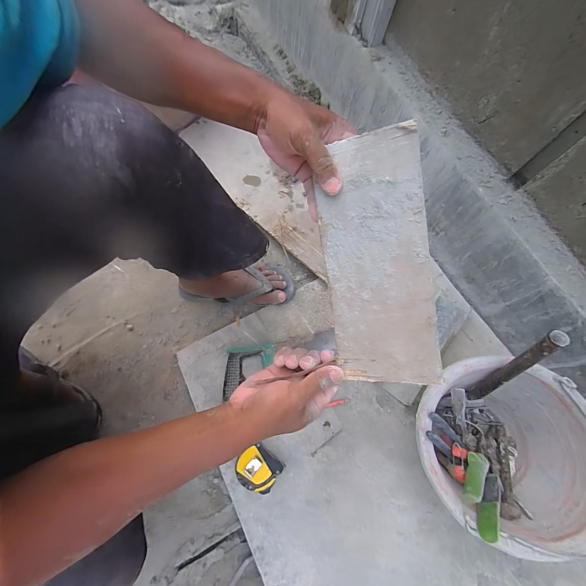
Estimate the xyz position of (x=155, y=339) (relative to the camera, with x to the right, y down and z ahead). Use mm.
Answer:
(-292, 99, 618)

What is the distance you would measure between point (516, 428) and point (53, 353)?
0.907 meters

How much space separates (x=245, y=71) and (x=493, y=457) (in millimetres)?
625

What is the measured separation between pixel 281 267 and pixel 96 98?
1.601 feet

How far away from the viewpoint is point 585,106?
1.301 feet

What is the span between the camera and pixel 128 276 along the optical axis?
66.0 centimetres

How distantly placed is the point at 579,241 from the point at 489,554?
53.9 cm

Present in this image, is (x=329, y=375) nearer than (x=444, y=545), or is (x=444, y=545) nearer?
(x=329, y=375)

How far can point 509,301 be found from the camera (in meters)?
0.555

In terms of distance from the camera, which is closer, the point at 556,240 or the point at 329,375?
the point at 329,375

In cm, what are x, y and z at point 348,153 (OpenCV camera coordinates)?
(5.2, -13.0, 27.1)

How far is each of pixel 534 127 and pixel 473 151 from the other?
0.315 feet

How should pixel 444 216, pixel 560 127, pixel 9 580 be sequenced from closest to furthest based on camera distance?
pixel 9 580, pixel 560 127, pixel 444 216

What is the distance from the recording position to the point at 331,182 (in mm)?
271

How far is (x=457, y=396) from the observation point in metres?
0.490

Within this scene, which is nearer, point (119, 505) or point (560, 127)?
point (119, 505)

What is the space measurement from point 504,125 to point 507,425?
1.759 ft

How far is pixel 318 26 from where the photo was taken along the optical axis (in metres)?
0.705

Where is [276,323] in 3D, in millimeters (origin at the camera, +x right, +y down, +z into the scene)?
(-36, 68, 640)

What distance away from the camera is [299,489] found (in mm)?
518

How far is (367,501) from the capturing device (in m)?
0.510

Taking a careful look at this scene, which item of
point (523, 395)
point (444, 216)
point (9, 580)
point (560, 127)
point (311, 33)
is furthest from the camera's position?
point (311, 33)

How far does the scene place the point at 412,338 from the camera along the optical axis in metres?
0.276
